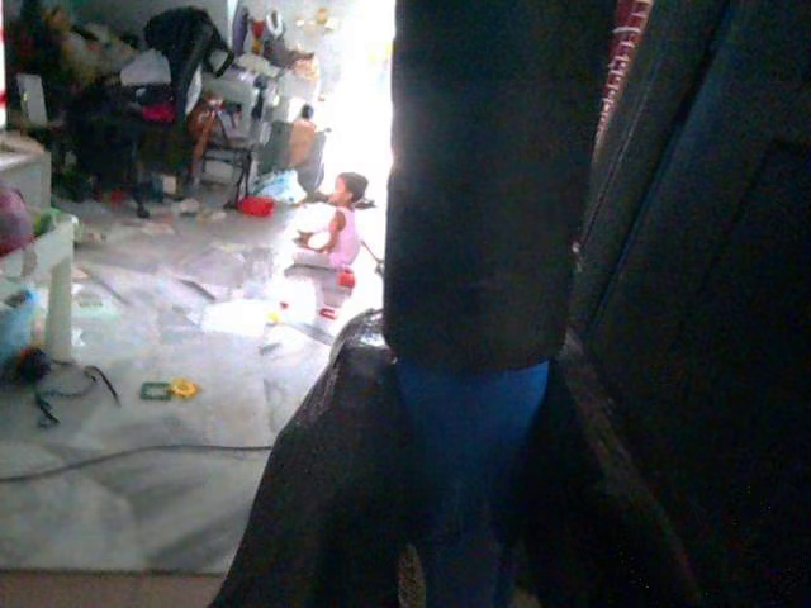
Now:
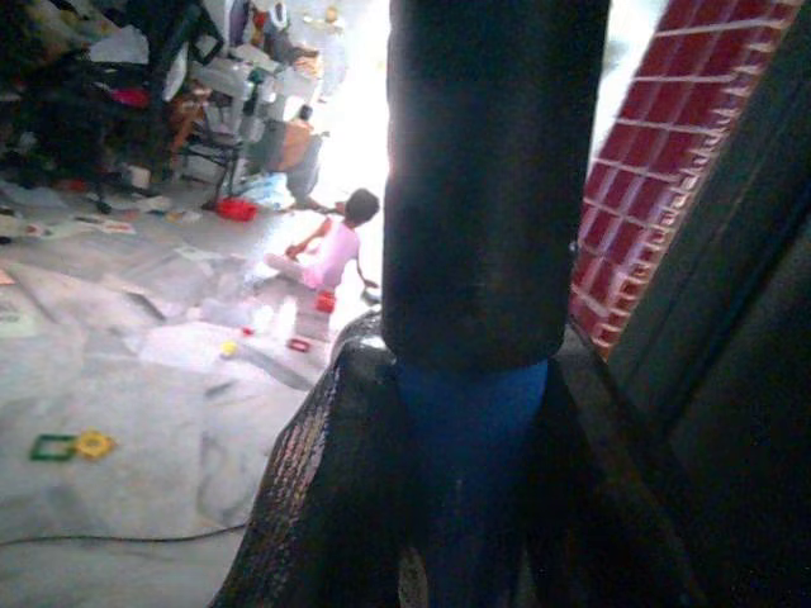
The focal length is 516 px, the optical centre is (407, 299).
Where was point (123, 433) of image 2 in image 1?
[204, 381]
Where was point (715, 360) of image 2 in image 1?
[631, 249]
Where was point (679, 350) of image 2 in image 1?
[608, 245]
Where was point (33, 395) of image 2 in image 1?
[129, 357]
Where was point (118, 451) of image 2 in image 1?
[203, 393]
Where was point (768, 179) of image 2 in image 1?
[646, 123]
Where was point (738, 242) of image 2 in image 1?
[635, 167]
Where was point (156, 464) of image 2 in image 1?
[233, 400]
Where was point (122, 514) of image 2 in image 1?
[216, 433]
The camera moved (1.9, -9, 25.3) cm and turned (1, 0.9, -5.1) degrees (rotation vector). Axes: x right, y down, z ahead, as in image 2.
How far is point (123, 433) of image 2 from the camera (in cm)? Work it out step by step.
Match in image 1: (204, 381)
Lens distortion: small
Corrected for the turn = (204, 381) rotated by (-1, -0.9, 5.1) degrees = (187, 372)
Shift in x = 187 − 123 = 64 px
Pixels from centre = 187 − 407 = -220 px
Depth = (focal length × move right − pixels from centre × move ahead) / shift = (516 × 1.9 − (-220) × 25.3) / 64 = (980.4 − (-5566)) / 64 = 6546.4 / 64 = 102.3 cm
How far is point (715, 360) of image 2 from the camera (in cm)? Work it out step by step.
Match in image 1: (631, 249)
Lens distortion: small
Corrected for the turn = (631, 249) rotated by (-1, -0.9, 5.1) degrees = (624, 278)
Shift in x = 624 − 715 = -91 px
Pixels from centre = 624 − 407 = 217 px
Depth = (focal length × move right − pixels from centre × move ahead) / shift = (516 × 1.9 − 217 × 25.3) / (-91) = (980.4 − 5490.1) / (-91) = -4509.7 / (-91) = 49.6 cm
